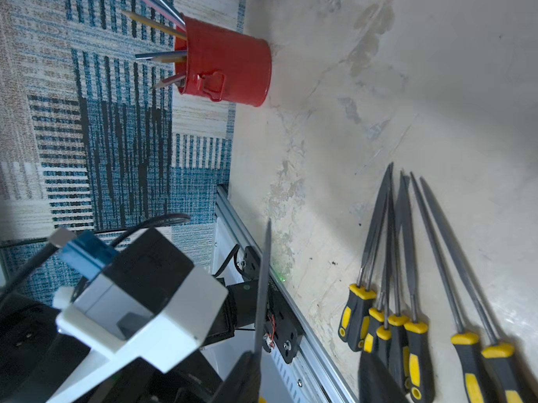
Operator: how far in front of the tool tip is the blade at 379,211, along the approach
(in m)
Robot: 0.161m
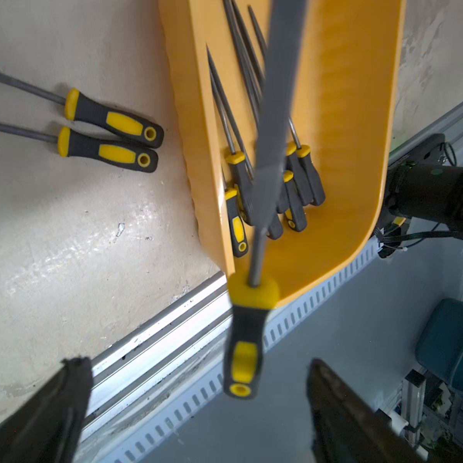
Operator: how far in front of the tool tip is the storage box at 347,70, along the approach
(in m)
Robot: 0.181m
